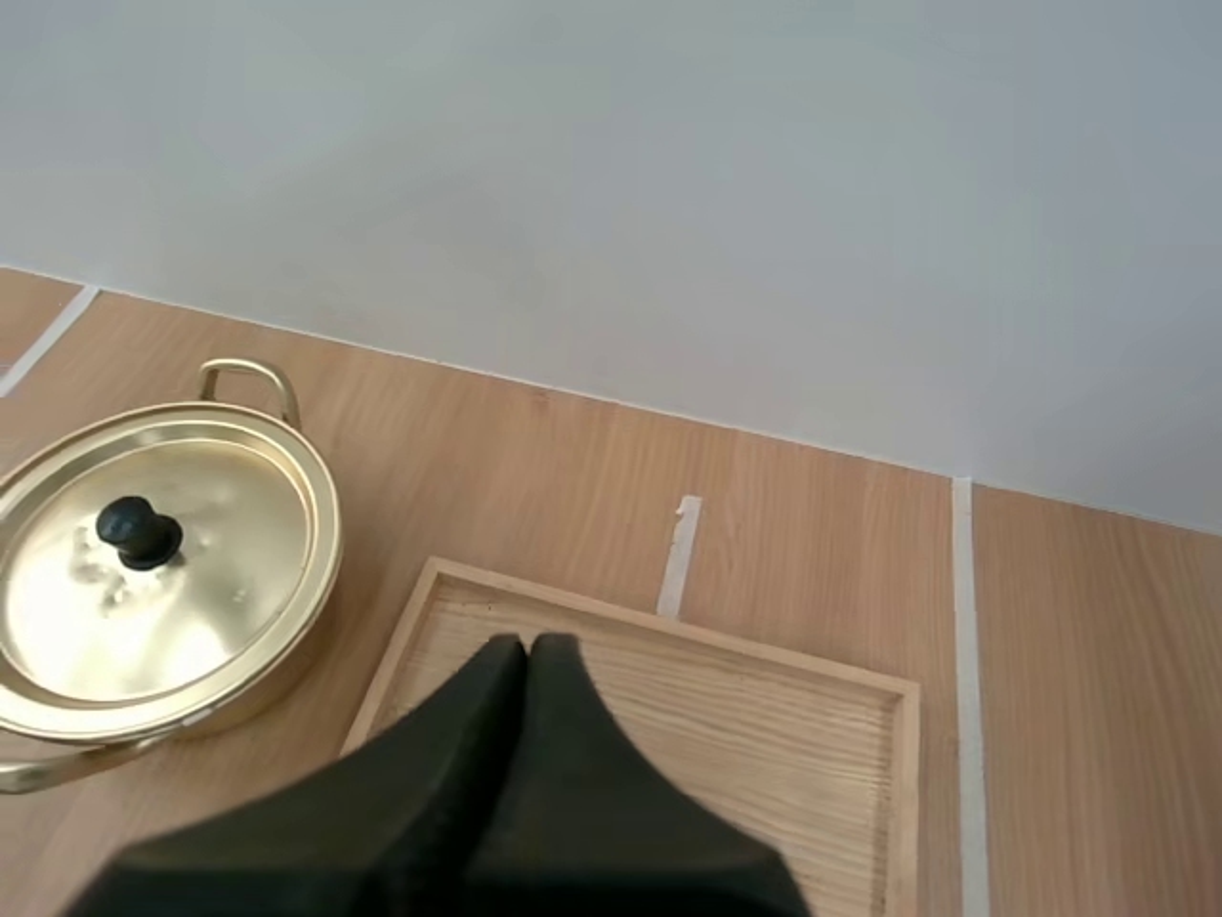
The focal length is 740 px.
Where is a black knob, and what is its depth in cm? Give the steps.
Position in the image: (146, 535)
Edges: (111, 504), (166, 559)
Size in the image = √((166 − 111)² + (559 − 504)²) = 78 px
Real size ≈ 3.3 cm
Distance = focal length × real size ÷ size in the image = 740 × 3.3 ÷ 78 = 31.3 cm
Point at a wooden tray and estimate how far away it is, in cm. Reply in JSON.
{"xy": [795, 744], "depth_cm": 36.3}
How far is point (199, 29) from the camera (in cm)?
33.9
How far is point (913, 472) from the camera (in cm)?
46.9
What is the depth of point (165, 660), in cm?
31.0
